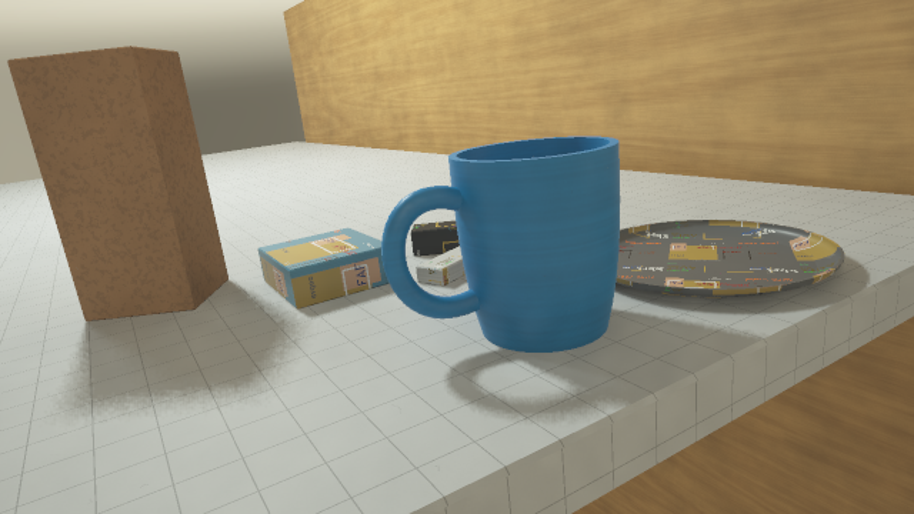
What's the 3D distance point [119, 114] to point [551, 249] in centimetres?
24.9 centimetres.
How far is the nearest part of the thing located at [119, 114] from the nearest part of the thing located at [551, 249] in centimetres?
16.1 centimetres.
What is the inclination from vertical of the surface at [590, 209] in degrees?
1°.
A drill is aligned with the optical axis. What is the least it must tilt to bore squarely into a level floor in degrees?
74°.
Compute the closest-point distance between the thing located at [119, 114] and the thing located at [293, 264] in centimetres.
2.9 centimetres.
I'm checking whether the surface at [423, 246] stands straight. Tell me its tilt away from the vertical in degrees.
0°.
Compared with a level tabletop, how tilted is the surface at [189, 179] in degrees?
90°.
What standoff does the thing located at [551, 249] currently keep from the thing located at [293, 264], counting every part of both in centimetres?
8.4 centimetres.
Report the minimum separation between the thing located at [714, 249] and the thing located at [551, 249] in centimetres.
1.8 centimetres.
